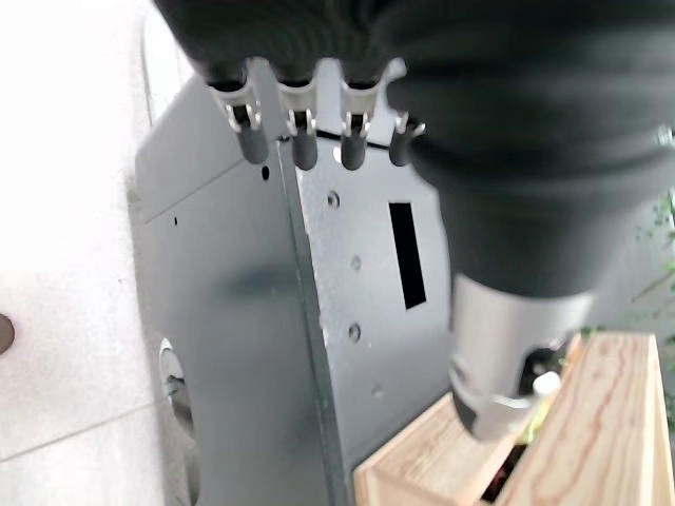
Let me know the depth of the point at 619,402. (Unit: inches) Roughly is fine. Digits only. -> 9
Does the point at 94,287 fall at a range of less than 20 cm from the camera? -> no
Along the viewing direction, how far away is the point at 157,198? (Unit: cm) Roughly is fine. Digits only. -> 39
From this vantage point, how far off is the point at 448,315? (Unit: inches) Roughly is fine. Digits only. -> 12
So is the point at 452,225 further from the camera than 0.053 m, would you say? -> yes
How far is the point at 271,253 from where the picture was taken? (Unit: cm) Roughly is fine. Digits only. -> 22
